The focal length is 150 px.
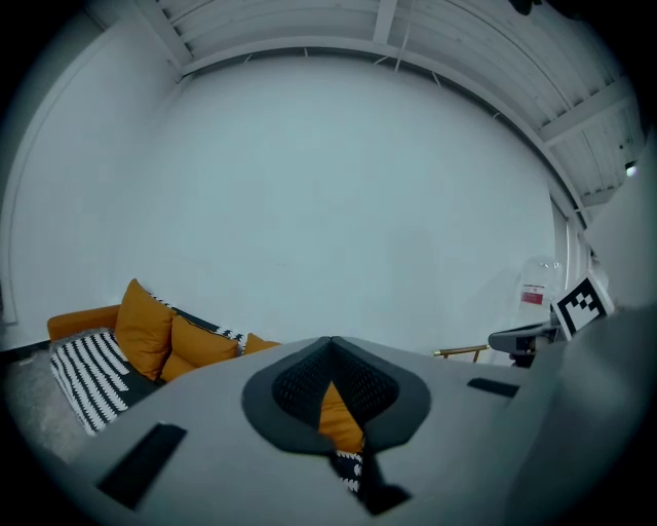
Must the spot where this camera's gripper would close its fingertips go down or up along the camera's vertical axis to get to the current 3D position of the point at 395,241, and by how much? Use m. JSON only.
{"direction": "up", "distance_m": 0.146}

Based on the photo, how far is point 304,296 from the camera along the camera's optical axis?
24.87 inches

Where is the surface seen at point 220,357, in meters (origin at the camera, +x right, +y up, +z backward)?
(-0.414, -0.360, -0.468)

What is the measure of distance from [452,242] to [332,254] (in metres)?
0.602

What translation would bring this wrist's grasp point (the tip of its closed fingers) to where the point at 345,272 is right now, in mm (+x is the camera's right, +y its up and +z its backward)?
(61, 13, -528)

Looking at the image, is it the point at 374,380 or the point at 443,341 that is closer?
the point at 374,380

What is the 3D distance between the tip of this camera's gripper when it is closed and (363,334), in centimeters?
60.4

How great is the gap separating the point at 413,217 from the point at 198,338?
106.1cm

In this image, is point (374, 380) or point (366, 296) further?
point (366, 296)

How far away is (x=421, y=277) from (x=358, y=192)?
47.7 centimetres

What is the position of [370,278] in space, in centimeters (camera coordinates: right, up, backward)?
(17.5, -6.7, -64.0)

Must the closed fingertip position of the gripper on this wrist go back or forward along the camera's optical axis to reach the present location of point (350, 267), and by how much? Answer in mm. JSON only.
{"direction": "forward", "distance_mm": 529}

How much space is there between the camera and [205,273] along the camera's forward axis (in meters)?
0.620

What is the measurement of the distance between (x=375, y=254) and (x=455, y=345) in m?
0.679

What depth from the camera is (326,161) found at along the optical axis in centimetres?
64.3

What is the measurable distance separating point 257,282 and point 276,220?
0.277 m

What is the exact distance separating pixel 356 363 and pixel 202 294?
0.825 metres

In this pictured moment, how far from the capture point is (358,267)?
64.0 centimetres

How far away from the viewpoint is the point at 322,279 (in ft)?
2.083

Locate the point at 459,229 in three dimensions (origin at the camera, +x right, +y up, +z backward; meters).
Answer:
(0.671, 0.172, -0.651)

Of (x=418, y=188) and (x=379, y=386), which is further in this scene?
(x=418, y=188)

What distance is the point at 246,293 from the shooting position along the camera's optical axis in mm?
625

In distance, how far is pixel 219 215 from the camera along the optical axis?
627 millimetres

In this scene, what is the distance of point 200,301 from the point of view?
616 millimetres

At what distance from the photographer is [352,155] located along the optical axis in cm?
64.7
